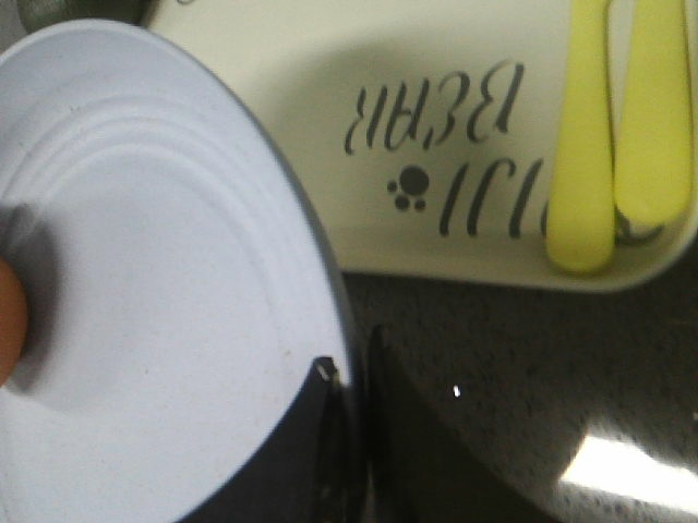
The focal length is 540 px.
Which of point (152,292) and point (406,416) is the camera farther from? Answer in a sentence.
Comparing point (152,292) with point (406,416), the object at greater depth is point (152,292).
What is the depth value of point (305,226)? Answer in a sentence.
The distance between the lens and point (305,226) is 11.6 centimetres.
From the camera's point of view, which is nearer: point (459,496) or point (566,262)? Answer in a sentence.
Of point (459,496) and point (566,262), the shallower in depth is point (459,496).
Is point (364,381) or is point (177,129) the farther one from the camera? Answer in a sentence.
Between point (364,381) and point (177,129), the one lying at greater depth is point (177,129).
